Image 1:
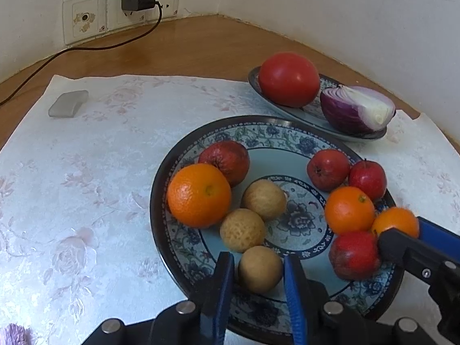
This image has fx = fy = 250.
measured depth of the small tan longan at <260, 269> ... 11.3 centimetres
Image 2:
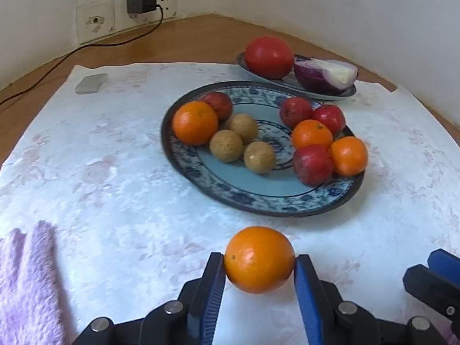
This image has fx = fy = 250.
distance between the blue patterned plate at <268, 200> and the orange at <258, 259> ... 7.1 centimetres
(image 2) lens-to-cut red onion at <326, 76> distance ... 25.1 centimetres
